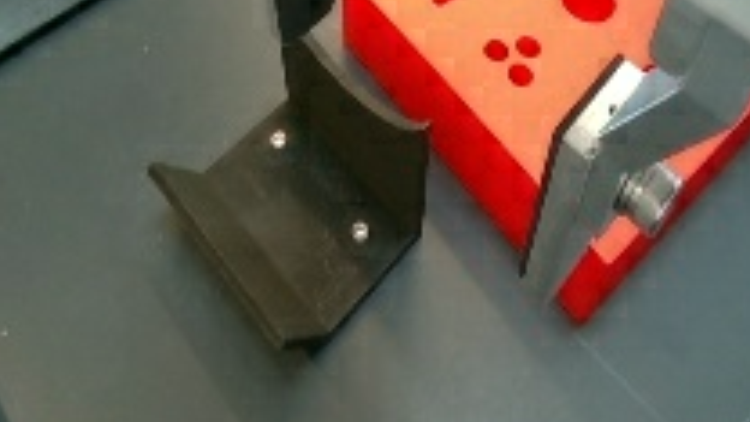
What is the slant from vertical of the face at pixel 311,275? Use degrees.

90

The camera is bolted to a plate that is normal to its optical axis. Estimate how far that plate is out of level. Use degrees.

37

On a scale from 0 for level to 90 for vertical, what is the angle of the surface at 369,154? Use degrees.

88

